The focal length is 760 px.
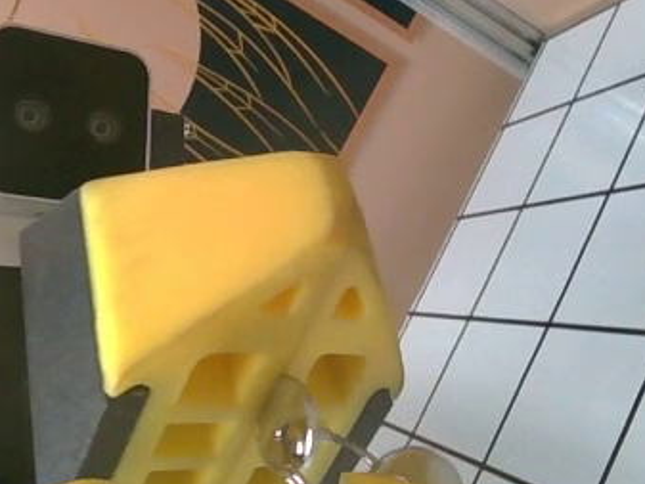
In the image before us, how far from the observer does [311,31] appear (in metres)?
0.78

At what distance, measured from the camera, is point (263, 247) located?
0.322 ft

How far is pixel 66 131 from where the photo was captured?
176mm

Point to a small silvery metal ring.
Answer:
[288, 435]

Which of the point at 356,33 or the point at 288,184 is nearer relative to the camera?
the point at 288,184

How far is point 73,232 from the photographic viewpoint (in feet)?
0.36

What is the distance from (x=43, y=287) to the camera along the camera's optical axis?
119 millimetres

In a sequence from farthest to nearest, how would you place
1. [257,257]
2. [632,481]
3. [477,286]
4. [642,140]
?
[477,286] > [642,140] > [632,481] > [257,257]

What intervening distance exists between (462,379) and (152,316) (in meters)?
0.49

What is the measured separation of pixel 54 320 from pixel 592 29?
66.5 centimetres

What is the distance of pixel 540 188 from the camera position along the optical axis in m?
0.62

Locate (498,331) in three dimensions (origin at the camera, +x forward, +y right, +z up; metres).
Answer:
(0.559, 0.123, -0.064)

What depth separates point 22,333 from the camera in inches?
5.82

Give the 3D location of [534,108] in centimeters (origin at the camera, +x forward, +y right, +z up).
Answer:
(70.9, 18.8, 12.0)

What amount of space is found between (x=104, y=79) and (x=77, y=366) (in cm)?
10.2

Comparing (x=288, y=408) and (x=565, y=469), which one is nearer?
(x=288, y=408)

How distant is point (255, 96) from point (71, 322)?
2.207ft

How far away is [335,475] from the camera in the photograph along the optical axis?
122 mm
